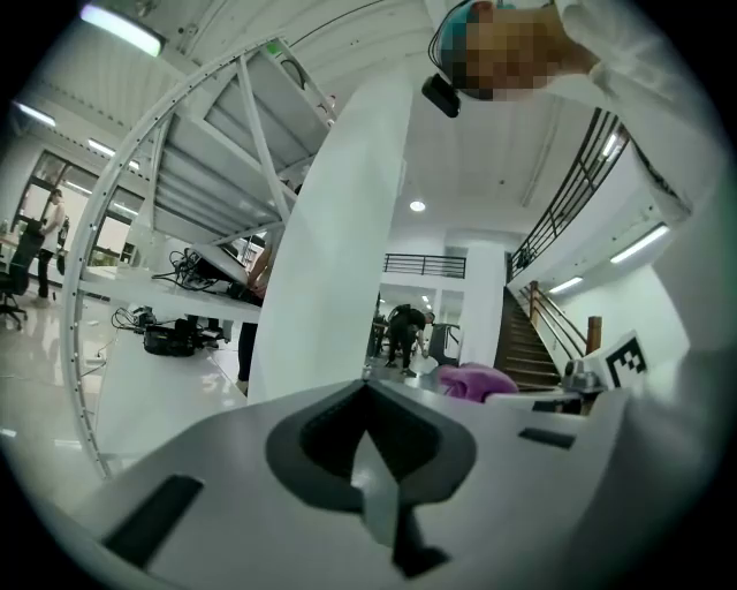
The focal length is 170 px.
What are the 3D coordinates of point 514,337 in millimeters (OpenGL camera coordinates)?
(2715, -779, -2587)

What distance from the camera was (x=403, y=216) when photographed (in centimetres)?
607.4

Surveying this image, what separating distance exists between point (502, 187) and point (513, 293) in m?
3.167

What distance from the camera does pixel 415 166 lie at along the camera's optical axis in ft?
14.118

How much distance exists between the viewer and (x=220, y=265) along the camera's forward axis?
0.631 meters

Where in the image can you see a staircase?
[530, 340]

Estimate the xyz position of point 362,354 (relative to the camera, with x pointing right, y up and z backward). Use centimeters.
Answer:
(-1.3, -18.3, -51.7)

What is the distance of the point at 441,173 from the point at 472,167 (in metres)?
0.908

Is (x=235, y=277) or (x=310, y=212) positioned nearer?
(x=310, y=212)

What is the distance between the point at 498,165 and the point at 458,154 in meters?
1.107

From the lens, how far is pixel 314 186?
1.448 ft

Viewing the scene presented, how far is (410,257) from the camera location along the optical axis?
6.072 metres

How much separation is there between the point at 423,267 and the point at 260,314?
5.907 m

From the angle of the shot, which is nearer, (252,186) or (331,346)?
(331,346)

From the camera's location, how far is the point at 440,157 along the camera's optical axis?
3755 millimetres

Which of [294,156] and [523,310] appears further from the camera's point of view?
[523,310]

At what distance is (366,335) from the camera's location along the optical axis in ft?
1.762

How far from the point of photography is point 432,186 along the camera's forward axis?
4763 mm

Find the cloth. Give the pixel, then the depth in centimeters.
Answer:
[470, 379], 17.4 centimeters
